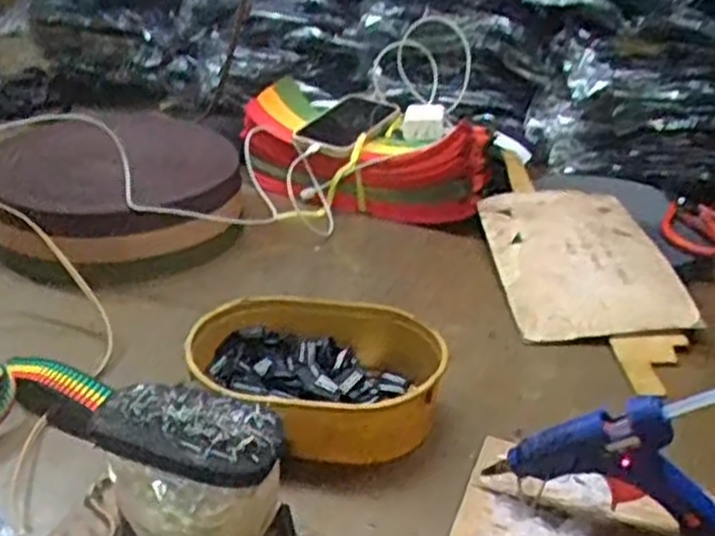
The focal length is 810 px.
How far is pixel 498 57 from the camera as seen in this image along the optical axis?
39.03 inches

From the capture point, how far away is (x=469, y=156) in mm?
841

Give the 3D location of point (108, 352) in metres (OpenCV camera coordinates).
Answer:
(-0.210, 0.071, 0.677)

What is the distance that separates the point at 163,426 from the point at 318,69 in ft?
2.448

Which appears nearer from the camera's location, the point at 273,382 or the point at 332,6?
the point at 273,382

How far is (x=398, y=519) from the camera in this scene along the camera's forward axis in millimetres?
528

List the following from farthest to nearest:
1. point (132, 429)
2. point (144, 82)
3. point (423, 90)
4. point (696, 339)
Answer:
point (144, 82) → point (423, 90) → point (696, 339) → point (132, 429)

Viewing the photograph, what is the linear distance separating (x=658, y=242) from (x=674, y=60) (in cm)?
23.7

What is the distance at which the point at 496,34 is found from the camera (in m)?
0.981

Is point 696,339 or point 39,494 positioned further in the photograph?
point 696,339

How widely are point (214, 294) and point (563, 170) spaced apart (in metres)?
0.479

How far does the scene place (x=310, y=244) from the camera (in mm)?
847

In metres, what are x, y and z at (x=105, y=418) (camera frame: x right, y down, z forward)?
(-0.134, 0.080, 0.425)

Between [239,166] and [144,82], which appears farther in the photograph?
[144,82]

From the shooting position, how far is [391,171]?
87.1 cm

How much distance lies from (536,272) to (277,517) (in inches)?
16.33

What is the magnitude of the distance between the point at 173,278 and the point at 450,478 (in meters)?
0.346

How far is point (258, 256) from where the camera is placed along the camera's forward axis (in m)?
0.835

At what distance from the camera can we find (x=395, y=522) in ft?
1.723

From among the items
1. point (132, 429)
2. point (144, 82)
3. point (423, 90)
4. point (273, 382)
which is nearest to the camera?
point (132, 429)

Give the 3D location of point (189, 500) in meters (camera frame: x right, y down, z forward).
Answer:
(-0.086, 0.119, 0.411)

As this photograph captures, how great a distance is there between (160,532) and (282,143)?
0.563 meters

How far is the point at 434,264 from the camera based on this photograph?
83.6 centimetres
